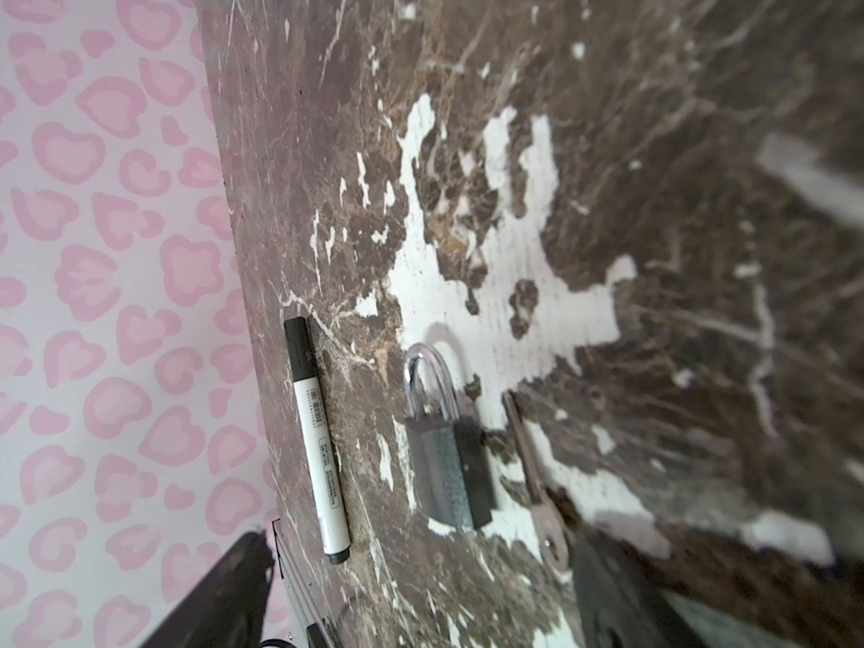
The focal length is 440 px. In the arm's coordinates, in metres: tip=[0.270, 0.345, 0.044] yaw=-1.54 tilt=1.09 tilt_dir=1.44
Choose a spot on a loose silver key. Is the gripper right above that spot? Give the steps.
Loose silver key: pixel (532, 475)
Where the gripper would land: (537, 499)
Offset right in the picture ≈ -0.002 m
Offset up in the picture ≈ 0.005 m
Picture right, in the arm's axes = (cos(yaw), sin(yaw)) = (cos(-1.54), sin(-1.54)) = (0.031, -1.000)
Picture up, in the arm's axes = (-sin(yaw), cos(yaw)) = (1.000, 0.031)
Move = offset right × picture right + offset up × picture up = -0.002 × (0.031, -1.000) + 0.005 × (1.000, 0.031) = (0.005, 0.002) m
Goal = tip + move = (0.270, 0.345) + (0.005, 0.002) = (0.275, 0.347) m
Distance to move = √(0.005² + 0.002²) = 0.005 m
Lined up (within 0.02 m)? 0.005 < 0.02, so yes
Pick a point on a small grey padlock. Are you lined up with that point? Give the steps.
Small grey padlock: pixel (448, 455)
Where the gripper would land: (537, 499)
Offset right in the picture ≈ -0.024 m
Offset up in the picture ≈ 0.001 m
Picture right, in the arm's axes = (cos(yaw), sin(yaw)) = (cos(-1.54), sin(-1.54)) = (0.031, -1.000)
Picture up, in the arm's axes = (-sin(yaw), cos(yaw)) = (1.000, 0.031)
Move = offset right × picture right + offset up × picture up = -0.024 × (0.031, -1.000) + 0.001 × (1.000, 0.031) = (0.000, 0.024) m
Goal = tip + move = (0.270, 0.345) + (0.000, 0.024) = (0.270, 0.369) m
Distance to move = √(0.000² + 0.024²) = 0.024 m
Lined up (within 0.02 m)? 0.024 ≥ 0.02, so no
